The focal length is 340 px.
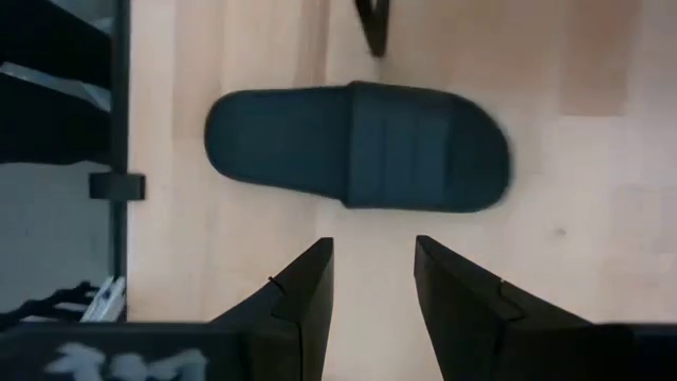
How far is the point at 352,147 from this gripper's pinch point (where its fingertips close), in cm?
14.2

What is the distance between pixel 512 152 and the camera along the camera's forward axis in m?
0.264

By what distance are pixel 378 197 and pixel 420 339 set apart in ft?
0.419

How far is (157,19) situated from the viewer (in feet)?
0.998

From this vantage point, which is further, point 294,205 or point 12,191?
point 12,191

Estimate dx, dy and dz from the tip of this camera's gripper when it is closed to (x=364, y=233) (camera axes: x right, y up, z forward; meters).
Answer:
(0.010, -0.015, 0.174)

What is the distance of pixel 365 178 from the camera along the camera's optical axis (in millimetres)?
243

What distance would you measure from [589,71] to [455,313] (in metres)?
0.267

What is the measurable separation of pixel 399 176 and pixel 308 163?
71mm

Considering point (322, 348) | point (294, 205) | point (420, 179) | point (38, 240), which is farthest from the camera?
point (38, 240)

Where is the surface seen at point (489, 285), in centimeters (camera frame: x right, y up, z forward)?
(3.2, -2.0, 7.2)

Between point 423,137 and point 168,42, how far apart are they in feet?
0.790

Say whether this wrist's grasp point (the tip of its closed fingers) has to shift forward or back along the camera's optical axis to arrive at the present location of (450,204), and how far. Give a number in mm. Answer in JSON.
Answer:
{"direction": "forward", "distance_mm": 140}

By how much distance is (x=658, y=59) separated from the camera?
0.246 metres

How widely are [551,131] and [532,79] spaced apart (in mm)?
42

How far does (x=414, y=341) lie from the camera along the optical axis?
28.0 centimetres

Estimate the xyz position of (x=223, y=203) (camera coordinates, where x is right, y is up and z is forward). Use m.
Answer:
(-0.102, -0.010, 0.302)

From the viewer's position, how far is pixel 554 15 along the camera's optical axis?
25.5 centimetres

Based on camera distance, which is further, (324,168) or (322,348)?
(324,168)

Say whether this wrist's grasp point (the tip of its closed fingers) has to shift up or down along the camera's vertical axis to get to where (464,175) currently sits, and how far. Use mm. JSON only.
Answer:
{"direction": "up", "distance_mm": 31}

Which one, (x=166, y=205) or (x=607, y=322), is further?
(x=166, y=205)

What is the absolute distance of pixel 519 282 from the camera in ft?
0.876

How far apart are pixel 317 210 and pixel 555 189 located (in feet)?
0.614

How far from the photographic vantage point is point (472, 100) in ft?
0.876

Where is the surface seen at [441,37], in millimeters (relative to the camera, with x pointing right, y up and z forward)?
(80, 122, 268)

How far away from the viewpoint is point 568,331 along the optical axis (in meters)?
0.044

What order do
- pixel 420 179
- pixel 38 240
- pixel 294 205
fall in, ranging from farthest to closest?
pixel 38 240 → pixel 294 205 → pixel 420 179
